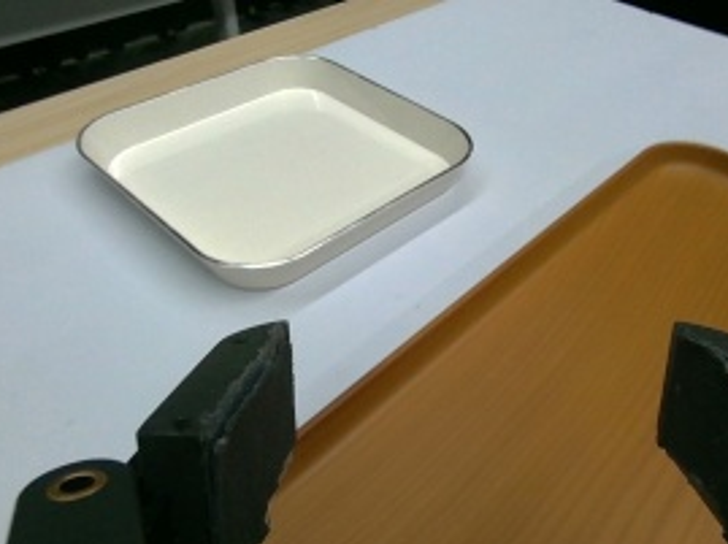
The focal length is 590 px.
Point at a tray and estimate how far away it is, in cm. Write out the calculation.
Pixel: (277, 158)
Opposite edges: (150, 214), (437, 116)
Size in the image = √((437 - 150)² + (214 - 116)²) = 303 px
Actual size ≈ 15.1 cm
Depth = focal length · actual size / size in the image = 590 · 15.1 / 303 = 29.4 cm
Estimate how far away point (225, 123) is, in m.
0.325
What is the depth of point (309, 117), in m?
0.336
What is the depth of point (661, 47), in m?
0.435
